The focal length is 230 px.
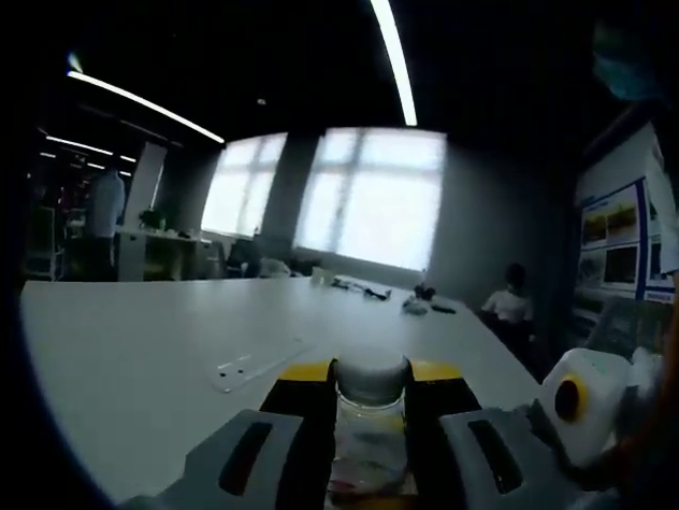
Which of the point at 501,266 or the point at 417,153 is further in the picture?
the point at 417,153

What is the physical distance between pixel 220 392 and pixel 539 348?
9.205 feet

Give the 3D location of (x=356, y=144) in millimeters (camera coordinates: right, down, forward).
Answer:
(195, -1480, 2804)

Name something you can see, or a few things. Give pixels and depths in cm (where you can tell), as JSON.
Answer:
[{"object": "clear plastic strip", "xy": [255, 364]}, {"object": "table", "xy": [136, 342]}, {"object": "person", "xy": [510, 305], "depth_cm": 152.8}]

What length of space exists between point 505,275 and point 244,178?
404.2 cm

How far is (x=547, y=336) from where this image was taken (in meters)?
1.596

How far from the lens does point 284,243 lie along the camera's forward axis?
2830mm

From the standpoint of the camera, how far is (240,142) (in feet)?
12.054

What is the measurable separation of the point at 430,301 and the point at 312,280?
0.822m

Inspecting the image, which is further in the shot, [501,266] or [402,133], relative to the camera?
[402,133]

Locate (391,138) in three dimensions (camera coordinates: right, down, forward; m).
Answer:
(0.640, -1.520, 2.625)

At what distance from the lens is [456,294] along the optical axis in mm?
2218

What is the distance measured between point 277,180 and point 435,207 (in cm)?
225.7

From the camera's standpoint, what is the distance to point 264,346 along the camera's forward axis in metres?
0.425

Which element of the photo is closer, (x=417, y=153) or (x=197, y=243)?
(x=417, y=153)

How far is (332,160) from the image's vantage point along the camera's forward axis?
2.909 metres

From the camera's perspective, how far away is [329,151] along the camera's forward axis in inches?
115.79

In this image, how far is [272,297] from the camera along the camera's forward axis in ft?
2.761
